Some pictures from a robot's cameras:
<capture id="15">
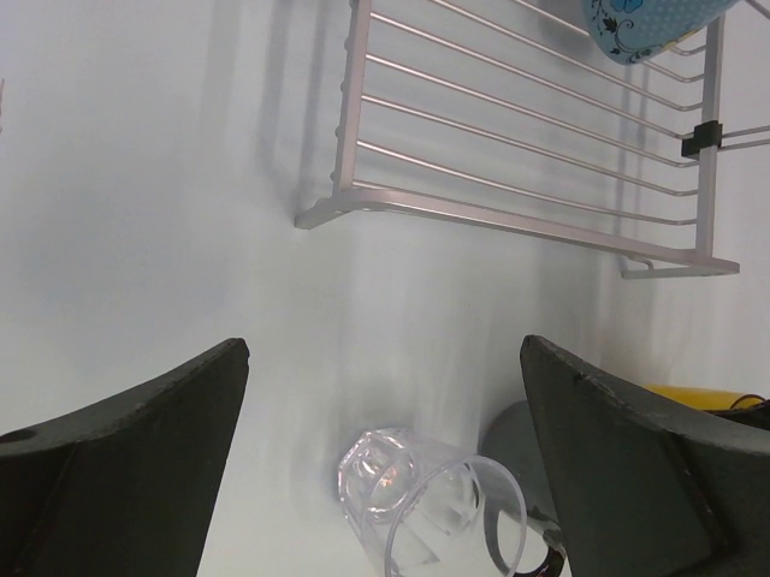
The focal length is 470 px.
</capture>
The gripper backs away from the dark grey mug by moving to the left.
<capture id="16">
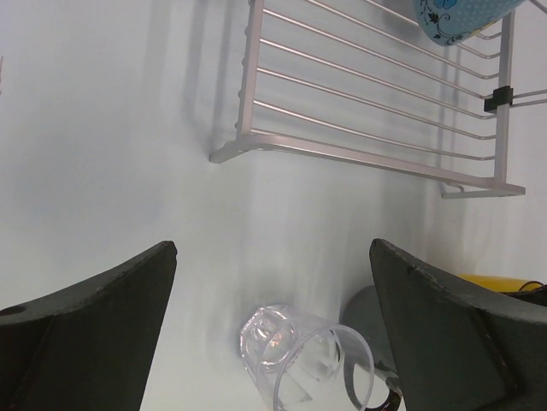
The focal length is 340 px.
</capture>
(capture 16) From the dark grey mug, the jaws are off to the left as seen in the photo.
